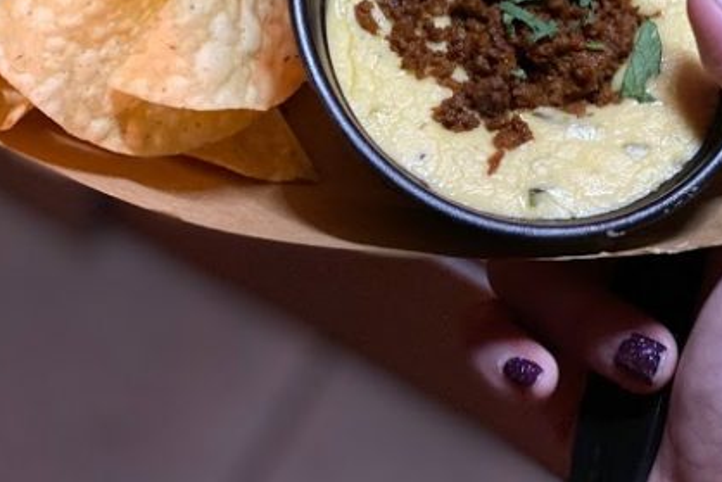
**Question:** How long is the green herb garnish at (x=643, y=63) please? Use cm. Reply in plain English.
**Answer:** Probably 1.7 cm.

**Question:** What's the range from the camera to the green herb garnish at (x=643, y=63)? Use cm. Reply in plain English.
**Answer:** Approximately 42.9 cm.

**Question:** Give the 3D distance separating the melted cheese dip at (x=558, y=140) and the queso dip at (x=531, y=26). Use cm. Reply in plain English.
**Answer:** About 2.4 cm apart.

